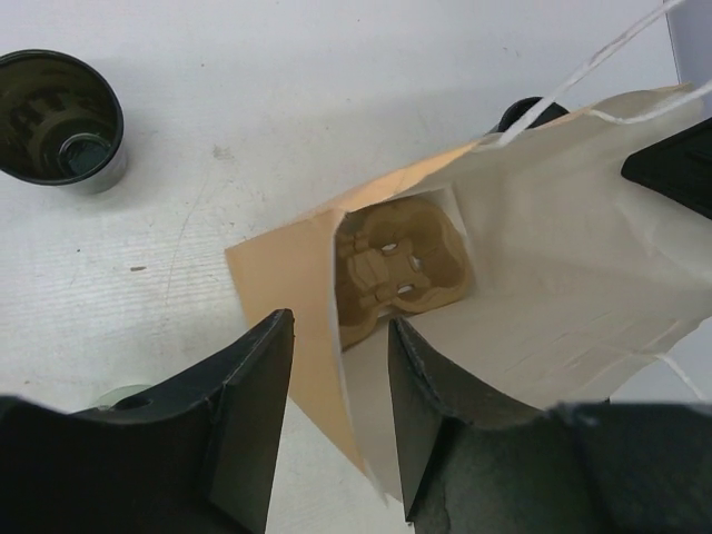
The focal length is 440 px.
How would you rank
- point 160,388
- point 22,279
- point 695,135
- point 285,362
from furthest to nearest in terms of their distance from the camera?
point 22,279, point 695,135, point 285,362, point 160,388

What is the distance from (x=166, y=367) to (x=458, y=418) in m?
0.375

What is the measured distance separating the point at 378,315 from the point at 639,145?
0.210m

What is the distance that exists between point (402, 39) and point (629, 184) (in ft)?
1.022

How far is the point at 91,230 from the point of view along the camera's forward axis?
1.226ft

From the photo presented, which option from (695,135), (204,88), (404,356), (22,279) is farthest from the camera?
(204,88)

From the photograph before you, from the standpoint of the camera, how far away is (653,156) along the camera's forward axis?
0.780ft

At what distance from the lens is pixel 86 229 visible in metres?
0.372

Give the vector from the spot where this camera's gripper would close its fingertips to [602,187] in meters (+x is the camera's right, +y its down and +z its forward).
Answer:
(0.161, -0.070, 0.123)

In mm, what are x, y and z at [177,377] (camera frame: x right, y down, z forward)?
(-36, 21, 89)

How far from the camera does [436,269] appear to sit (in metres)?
0.367

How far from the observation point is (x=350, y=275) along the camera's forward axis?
34.1cm

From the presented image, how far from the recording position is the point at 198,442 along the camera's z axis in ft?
0.205

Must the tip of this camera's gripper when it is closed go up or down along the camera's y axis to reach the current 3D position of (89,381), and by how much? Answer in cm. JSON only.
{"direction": "down", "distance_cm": 7.5}

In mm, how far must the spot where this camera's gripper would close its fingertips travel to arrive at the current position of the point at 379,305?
205

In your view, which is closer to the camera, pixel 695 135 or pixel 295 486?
pixel 695 135

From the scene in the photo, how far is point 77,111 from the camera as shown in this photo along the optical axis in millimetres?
352

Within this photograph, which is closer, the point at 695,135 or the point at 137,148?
the point at 695,135

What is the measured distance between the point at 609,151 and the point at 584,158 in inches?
0.55

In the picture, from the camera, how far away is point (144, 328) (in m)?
0.382

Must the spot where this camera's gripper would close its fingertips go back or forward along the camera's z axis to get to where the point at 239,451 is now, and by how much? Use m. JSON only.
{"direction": "back", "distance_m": 0.066}

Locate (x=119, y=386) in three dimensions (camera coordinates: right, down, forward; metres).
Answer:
(-0.201, 0.099, 0.373)

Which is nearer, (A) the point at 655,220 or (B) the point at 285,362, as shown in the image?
(B) the point at 285,362

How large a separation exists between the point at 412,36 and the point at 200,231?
31.1cm

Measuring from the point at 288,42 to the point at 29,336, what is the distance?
0.356m

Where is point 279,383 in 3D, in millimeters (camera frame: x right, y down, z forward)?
(-21, 31, 123)

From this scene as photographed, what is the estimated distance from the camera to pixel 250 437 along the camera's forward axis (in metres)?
0.092
